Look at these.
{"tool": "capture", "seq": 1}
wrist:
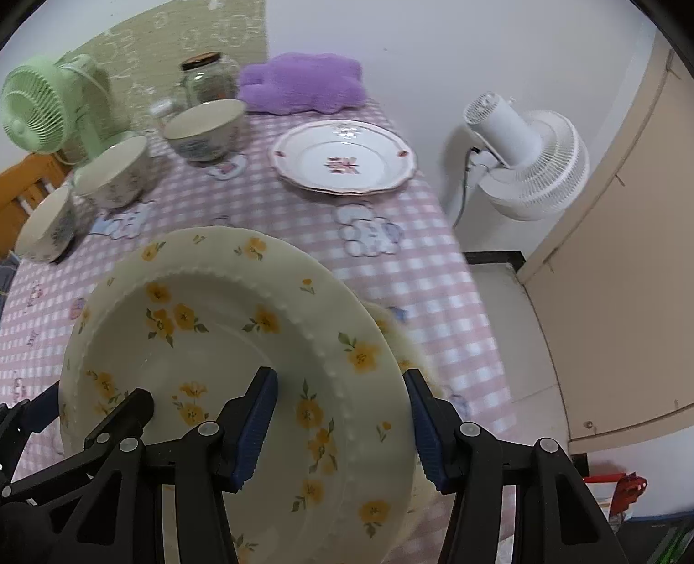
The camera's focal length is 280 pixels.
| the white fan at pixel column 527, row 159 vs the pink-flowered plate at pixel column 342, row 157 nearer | The pink-flowered plate |
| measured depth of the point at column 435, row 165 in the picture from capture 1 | 69.8 cm |
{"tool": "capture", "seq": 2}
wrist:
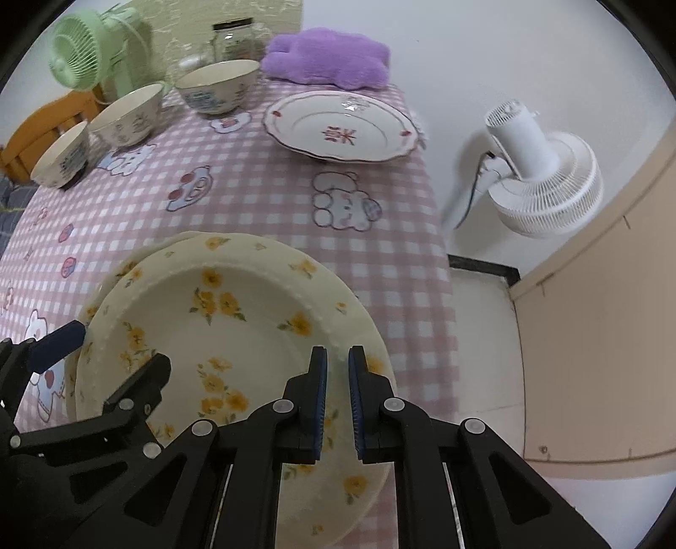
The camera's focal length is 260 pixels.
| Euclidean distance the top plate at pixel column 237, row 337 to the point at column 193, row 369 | 3.7 cm |
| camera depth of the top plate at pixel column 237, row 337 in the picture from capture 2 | 13.3 cm |
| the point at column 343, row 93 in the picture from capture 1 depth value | 40.6 cm |
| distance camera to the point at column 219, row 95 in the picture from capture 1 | 36.6 cm |
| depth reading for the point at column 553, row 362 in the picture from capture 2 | 74.6 cm |
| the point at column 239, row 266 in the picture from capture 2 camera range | 12.5 cm |
